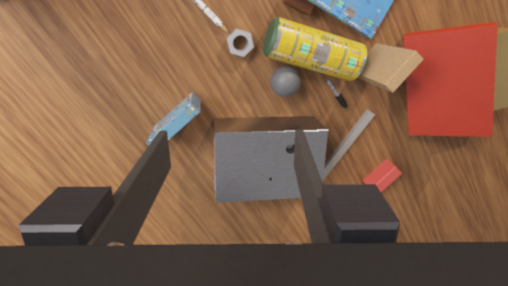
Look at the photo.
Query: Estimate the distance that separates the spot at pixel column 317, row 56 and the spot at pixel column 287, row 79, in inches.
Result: 1.9
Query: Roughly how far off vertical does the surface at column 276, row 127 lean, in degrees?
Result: 1
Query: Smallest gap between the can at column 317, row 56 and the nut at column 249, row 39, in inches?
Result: 0.5
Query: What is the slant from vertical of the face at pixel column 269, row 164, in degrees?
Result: 90
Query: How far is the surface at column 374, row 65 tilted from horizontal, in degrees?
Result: 90
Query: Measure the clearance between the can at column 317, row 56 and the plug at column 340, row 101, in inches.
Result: 0.5
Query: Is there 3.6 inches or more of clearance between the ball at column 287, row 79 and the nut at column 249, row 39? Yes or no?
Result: no
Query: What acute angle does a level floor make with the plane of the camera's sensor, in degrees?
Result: 25
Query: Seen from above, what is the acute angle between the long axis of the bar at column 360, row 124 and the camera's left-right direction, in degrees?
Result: 55
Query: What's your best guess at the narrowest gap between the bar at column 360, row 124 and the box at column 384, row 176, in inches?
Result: 2.6
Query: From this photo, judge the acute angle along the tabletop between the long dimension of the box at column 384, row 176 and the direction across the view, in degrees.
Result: 44
